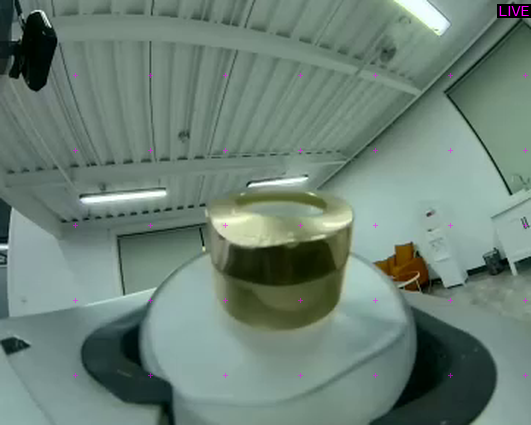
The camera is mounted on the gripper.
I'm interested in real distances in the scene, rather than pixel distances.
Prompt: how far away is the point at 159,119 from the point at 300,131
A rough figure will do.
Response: About 2.0m.

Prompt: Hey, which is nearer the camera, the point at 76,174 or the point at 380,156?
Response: The point at 76,174.

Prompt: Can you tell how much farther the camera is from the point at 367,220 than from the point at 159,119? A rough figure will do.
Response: Estimated 2.0m.

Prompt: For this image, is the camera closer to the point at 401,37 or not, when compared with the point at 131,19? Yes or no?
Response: no

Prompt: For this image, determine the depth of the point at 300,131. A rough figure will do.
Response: About 3.1m from the camera.

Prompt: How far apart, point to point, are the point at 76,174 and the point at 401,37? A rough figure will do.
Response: Close to 4.3m.

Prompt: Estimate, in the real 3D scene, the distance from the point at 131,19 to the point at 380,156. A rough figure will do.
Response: That's roughly 4.0m.

